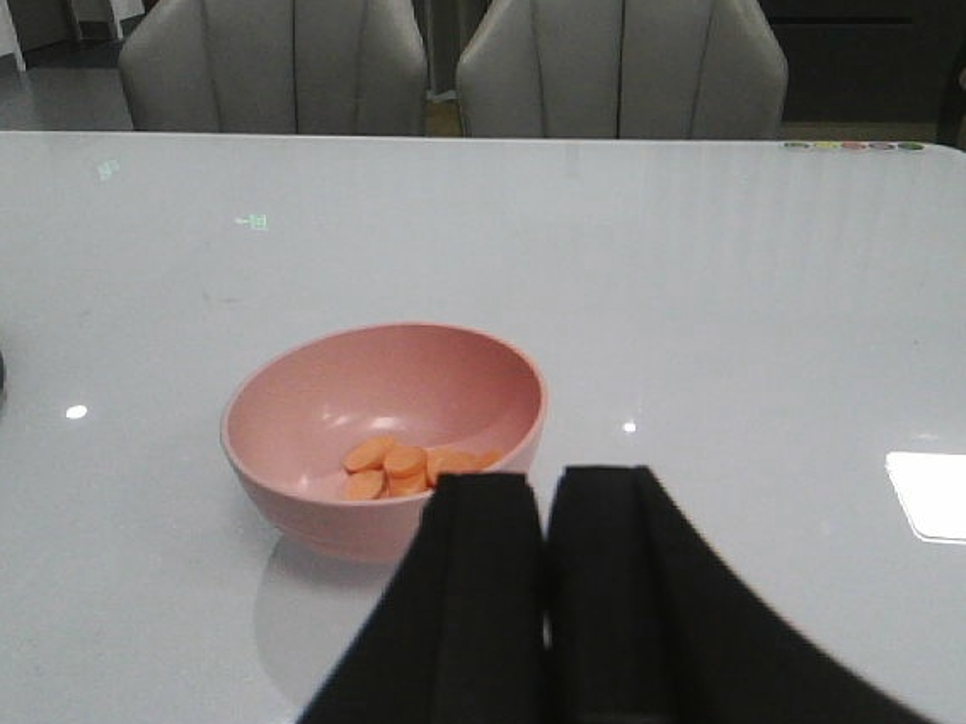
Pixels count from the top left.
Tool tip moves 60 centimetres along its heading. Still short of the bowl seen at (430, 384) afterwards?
Nope.
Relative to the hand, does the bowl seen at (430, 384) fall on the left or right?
left
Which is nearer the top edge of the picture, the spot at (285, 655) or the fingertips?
The fingertips.
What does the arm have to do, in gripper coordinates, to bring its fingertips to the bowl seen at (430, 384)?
Left 5.3 centimetres, down 11.5 centimetres and forward 28.3 centimetres.
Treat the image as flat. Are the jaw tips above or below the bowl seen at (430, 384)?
Below.
